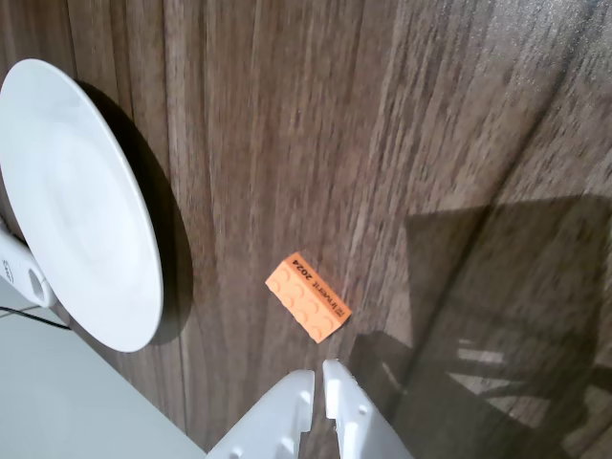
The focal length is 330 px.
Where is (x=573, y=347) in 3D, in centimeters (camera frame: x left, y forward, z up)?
(-8.6, 9.6, -2.8)

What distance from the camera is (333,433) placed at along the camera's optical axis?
0.172m

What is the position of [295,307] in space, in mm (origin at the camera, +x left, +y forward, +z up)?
(-7, 145, -25)

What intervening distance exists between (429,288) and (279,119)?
0.086 metres

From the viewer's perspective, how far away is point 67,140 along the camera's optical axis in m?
0.241

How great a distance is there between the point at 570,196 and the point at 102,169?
0.794 feet

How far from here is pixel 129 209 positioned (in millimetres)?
217

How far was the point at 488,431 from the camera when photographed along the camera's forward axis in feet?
0.394

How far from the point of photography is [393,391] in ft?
0.459

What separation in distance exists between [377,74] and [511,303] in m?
0.083

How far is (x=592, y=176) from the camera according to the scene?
0.268 feet

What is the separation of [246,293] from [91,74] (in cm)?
16.7

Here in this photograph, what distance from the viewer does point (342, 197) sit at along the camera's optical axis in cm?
12.6

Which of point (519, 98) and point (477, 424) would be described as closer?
point (519, 98)

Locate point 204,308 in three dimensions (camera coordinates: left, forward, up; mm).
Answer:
(48, 212, -37)

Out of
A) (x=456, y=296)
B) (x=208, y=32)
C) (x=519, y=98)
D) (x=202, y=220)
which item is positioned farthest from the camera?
(x=202, y=220)

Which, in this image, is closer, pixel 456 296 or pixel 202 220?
pixel 456 296

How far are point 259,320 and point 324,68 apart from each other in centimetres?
12.4

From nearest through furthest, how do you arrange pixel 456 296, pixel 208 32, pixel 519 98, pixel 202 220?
pixel 519 98 → pixel 456 296 → pixel 208 32 → pixel 202 220

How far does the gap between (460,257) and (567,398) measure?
5.3cm

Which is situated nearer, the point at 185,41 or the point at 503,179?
the point at 503,179

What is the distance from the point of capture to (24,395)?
0.365 m

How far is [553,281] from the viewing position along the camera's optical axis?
94 millimetres
